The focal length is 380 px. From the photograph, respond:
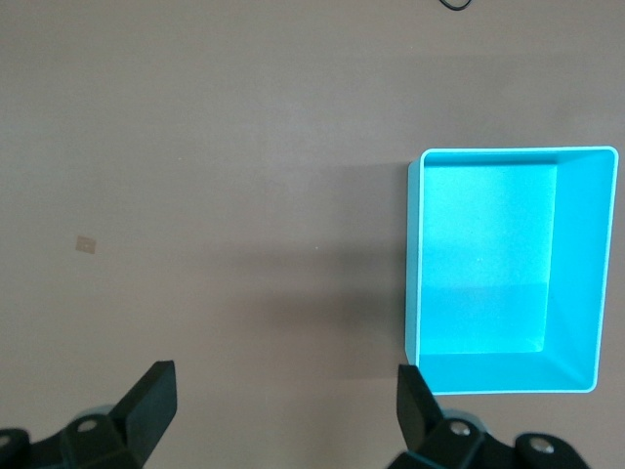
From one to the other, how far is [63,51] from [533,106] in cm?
68.6

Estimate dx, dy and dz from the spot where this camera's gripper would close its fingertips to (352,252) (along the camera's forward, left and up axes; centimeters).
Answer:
(41.3, -6.7, 3.5)

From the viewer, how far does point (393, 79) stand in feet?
1.781

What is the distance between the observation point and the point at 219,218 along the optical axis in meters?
0.571

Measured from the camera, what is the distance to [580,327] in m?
0.507

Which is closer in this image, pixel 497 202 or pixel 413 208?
pixel 413 208

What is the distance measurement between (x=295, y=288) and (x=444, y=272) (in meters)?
0.230

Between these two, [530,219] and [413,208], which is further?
[530,219]

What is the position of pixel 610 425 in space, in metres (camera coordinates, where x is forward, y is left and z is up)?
(0.612, -0.482, -0.309)

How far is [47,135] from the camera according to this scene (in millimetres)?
556

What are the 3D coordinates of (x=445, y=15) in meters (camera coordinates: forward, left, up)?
(0.531, -0.185, 0.313)

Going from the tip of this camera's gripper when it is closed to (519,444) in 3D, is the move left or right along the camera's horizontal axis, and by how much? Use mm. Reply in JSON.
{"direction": "right", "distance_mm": 64}

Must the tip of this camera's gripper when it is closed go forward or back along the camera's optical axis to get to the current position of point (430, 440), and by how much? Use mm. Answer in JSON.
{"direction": "back", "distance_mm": 62}

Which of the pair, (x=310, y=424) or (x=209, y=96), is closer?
(x=209, y=96)

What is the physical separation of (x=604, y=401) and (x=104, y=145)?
880 mm

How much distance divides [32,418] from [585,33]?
3.398 ft

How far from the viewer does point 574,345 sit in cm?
51.6

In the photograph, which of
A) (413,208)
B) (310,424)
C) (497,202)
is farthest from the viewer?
(310,424)

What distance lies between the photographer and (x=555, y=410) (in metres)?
0.609

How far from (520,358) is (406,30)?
0.513 meters

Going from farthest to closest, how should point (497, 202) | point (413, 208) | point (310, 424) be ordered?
point (310, 424)
point (497, 202)
point (413, 208)

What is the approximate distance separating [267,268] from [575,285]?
1.442 feet

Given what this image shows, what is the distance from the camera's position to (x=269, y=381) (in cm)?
60.5

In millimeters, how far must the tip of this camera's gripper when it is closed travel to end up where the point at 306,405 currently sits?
495

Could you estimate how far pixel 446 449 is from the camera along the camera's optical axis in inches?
3.78

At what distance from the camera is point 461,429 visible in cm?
10.3

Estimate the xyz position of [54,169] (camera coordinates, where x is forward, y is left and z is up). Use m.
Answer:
(0.563, 0.392, 0.100)
